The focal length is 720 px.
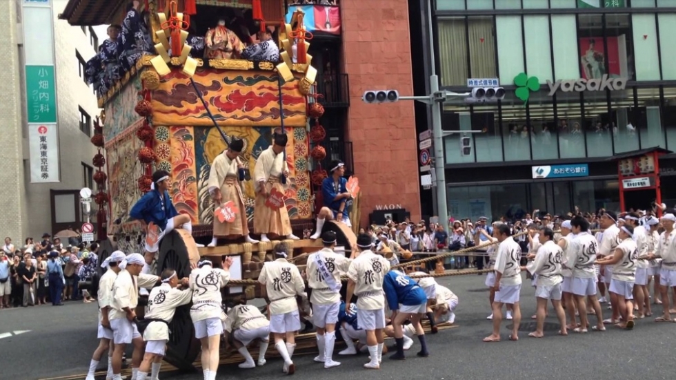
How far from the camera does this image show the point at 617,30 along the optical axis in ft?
99.6

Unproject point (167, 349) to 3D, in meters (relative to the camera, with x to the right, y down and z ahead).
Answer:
(-2.25, 2.11, 9.48)

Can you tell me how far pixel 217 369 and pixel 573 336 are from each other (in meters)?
5.34

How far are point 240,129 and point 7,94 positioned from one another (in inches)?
784

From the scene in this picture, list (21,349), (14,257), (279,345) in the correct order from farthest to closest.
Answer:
(14,257) > (21,349) > (279,345)

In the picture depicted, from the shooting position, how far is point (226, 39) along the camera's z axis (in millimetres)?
10898

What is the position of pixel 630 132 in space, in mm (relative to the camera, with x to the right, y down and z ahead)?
(12334, -2432, 30234)

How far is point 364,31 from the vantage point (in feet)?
88.1

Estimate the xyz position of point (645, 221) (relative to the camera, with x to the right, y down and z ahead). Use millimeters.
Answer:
(6846, 699, 15953)

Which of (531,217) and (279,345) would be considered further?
(531,217)

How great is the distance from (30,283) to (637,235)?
16.2 metres

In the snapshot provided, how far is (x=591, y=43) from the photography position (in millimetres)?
30172

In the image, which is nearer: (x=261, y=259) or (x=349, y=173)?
(x=261, y=259)

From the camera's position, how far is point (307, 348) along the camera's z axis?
36.0ft

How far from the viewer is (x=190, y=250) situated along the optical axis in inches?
351

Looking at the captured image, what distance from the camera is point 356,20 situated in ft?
87.9

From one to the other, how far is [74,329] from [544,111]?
2164 cm

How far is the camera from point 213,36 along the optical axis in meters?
10.9

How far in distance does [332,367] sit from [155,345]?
2.36m

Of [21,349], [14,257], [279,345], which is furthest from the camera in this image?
[14,257]

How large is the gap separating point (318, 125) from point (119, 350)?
4.37 m

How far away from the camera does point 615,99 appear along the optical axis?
30.4 metres
